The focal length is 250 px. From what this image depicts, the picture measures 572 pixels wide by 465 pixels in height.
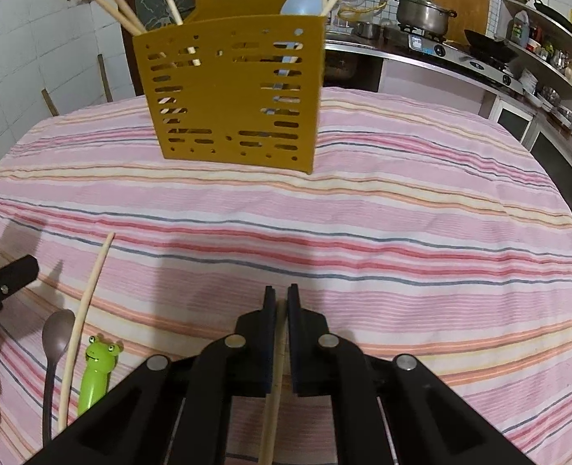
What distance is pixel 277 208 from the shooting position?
6.99 inches

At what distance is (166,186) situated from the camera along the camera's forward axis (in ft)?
0.640

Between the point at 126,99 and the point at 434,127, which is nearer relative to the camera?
the point at 434,127

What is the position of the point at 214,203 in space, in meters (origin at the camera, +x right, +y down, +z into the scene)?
(-0.053, -0.021, 0.181)

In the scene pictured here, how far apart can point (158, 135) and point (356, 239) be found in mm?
199

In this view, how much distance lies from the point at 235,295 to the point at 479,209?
0.217 metres

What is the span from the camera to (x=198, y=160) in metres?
0.223

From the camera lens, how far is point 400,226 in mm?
168

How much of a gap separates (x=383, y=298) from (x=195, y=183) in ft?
0.540

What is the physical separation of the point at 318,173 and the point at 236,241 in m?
0.094

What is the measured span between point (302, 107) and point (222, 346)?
0.537ft

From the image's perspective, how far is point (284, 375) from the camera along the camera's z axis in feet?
0.359

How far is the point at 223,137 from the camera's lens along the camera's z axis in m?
0.199

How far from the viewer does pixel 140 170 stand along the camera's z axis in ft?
0.692

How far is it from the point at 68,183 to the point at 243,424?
0.290 m

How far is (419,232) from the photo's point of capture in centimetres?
16.5

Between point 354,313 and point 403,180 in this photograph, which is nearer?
point 354,313

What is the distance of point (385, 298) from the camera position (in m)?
0.136

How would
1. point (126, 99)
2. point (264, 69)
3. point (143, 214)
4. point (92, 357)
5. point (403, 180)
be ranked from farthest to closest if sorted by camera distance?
point (126, 99)
point (403, 180)
point (143, 214)
point (264, 69)
point (92, 357)

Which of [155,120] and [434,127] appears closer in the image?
[155,120]

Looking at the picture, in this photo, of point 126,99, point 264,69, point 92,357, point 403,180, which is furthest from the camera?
point 126,99

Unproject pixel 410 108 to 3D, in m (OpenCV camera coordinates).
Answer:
(0.175, -0.171, 0.292)

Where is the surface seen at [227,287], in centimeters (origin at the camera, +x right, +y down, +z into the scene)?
(-3.3, 3.1, 14.0)
